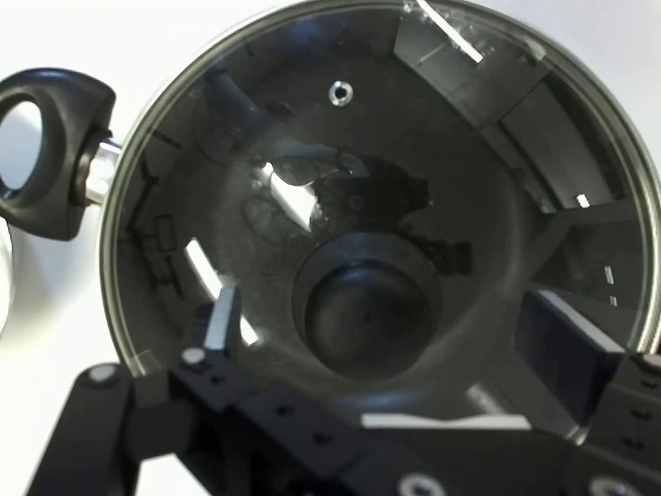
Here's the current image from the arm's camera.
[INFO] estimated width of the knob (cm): 5
